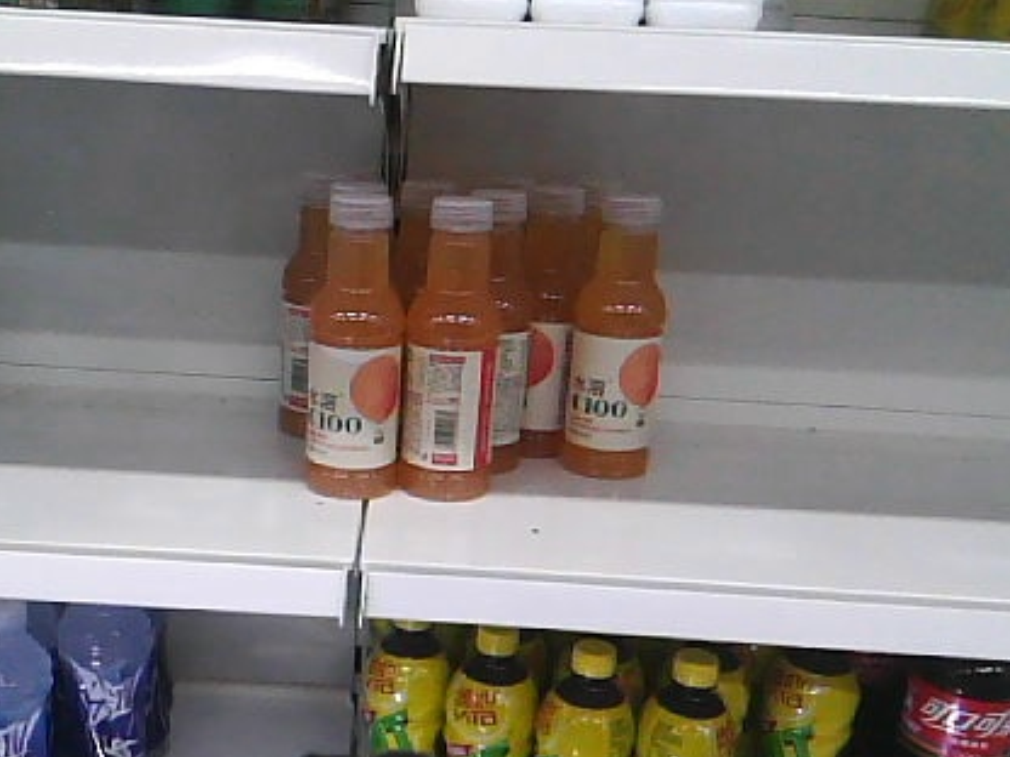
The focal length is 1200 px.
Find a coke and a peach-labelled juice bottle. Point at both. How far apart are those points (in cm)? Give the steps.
Coke: at (960, 719), depth ≈ 88.0 cm
Peach-labelled juice bottle: at (620, 311), depth ≈ 83.8 cm
Gap across the image ≈ 38.6 cm
Depth gap = 88.0 - 83.8 = 4.2 cm
Straight-line distance = sqrt(gap across the image^2 + depth gap^2) = sqrt(38.6^2 + 4.2^2) = 38.8 cm
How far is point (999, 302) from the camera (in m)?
0.969
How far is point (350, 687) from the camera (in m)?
1.155
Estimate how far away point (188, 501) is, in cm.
80.6
